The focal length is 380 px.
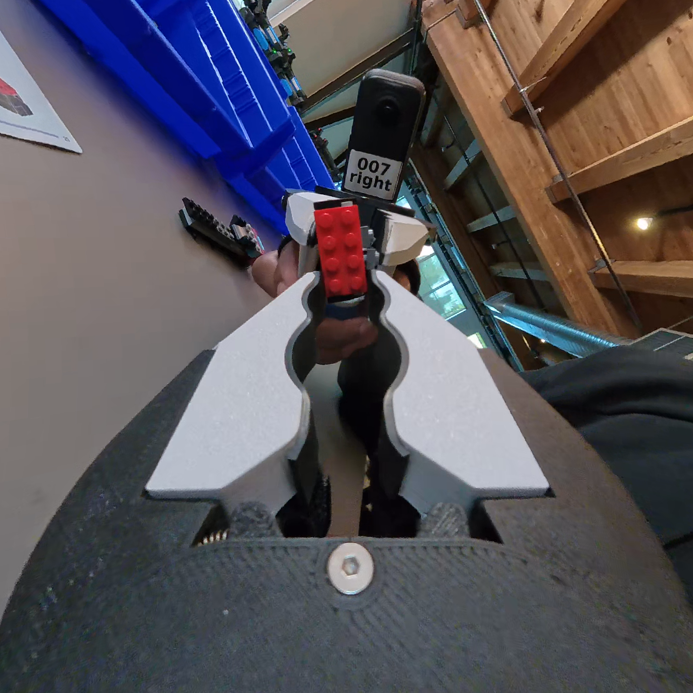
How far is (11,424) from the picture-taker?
0.378 feet

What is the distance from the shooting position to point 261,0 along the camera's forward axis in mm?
1866

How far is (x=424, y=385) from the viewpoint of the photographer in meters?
0.09

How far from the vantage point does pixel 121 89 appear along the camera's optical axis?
0.29m

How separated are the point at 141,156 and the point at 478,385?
29.7 cm

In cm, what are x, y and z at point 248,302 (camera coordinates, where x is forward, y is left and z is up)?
(32.2, 8.3, 4.0)

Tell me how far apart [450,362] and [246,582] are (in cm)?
6.0

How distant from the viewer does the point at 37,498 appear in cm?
11.3

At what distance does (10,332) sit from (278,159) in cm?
60.0

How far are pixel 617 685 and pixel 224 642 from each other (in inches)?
1.71

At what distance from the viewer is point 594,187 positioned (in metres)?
3.70

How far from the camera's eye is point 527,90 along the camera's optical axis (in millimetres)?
3765

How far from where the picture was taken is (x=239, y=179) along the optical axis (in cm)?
42.1

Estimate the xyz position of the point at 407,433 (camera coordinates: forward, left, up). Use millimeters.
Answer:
(75, -12, -16)

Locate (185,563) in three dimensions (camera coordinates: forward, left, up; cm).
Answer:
(5.4, 2.1, -2.8)

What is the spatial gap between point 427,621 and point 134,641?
3.4 centimetres

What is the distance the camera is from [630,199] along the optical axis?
12.273 feet

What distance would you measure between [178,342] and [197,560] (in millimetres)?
171
